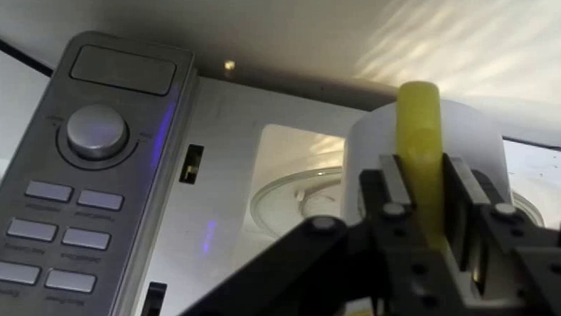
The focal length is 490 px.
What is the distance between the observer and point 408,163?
0.163 metres

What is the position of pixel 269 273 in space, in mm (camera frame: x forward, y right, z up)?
(105, -2, -24)

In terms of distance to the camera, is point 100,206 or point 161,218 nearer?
point 100,206

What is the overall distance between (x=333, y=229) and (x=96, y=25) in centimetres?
28.3

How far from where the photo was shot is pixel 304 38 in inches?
12.58

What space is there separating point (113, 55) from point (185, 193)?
9.9 centimetres

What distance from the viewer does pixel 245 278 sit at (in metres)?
0.104

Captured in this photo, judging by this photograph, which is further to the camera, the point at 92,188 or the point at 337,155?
the point at 337,155

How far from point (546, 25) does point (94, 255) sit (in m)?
0.284

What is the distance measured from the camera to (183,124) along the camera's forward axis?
1.056ft

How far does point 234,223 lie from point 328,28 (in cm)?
13.7

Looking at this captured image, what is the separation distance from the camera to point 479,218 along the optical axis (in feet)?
0.412

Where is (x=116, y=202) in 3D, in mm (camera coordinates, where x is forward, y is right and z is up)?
(276, -88, -24)

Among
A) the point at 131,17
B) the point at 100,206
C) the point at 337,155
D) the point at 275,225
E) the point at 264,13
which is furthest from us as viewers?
the point at 275,225

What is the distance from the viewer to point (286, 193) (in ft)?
1.424

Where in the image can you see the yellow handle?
[419, 123]

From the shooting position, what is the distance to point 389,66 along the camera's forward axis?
0.331 m

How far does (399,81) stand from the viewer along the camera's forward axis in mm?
345
